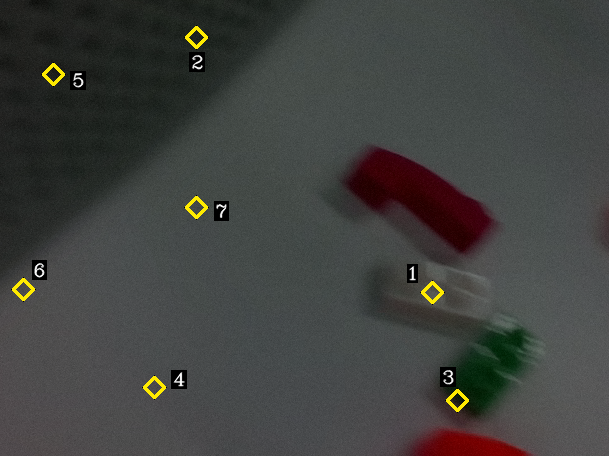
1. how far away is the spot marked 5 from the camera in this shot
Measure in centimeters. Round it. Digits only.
16
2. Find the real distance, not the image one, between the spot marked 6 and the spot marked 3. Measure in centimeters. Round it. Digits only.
13
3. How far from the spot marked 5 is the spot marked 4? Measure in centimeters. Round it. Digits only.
10
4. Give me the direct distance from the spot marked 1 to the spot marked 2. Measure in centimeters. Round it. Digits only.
10
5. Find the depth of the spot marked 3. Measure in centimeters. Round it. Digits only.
23
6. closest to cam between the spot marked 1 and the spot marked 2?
spot marked 2
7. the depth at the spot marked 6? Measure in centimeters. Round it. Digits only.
22
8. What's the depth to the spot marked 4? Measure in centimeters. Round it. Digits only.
22
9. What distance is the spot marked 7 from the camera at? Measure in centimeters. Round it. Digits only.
25
